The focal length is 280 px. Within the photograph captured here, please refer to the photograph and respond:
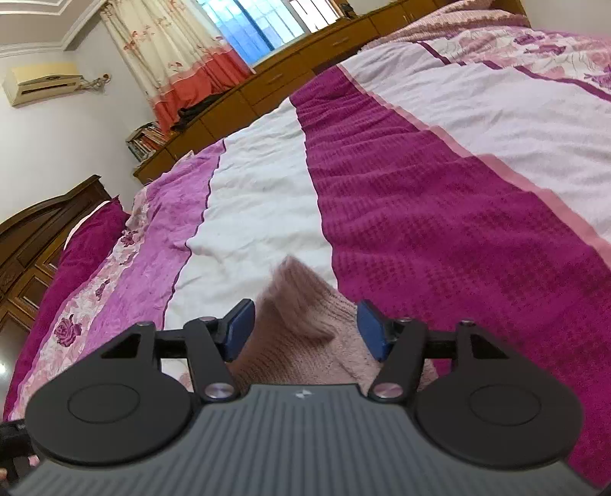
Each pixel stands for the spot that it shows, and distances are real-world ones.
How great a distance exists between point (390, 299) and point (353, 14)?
2480mm

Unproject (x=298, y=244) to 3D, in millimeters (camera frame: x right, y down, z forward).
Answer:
(-6, 5, 313)

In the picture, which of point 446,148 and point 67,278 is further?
point 67,278

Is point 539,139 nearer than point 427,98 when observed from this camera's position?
Yes

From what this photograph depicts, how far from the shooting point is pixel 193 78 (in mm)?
1976

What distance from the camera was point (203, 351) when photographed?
0.238ft

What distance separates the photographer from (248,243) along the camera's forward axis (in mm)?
386

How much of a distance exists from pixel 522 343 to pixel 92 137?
8.925 feet

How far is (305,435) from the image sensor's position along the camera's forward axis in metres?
0.044

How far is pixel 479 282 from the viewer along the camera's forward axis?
15.3 cm

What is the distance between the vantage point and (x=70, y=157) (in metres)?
1.524

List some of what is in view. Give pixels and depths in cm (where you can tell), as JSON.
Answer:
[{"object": "magenta pillow", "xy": [92, 237], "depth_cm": 100.3}, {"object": "garment", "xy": [294, 289]}, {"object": "dark headboard", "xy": [46, 221]}, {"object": "curtain", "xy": [171, 50], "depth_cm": 185.3}]

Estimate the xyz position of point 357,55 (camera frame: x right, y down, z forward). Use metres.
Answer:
(0.153, -0.520, 0.674)

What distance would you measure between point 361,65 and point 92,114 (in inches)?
98.56

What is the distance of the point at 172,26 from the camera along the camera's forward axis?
1.749 meters

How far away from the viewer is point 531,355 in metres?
0.101

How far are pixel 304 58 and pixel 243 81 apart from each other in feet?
1.655

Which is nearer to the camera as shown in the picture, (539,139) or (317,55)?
(539,139)
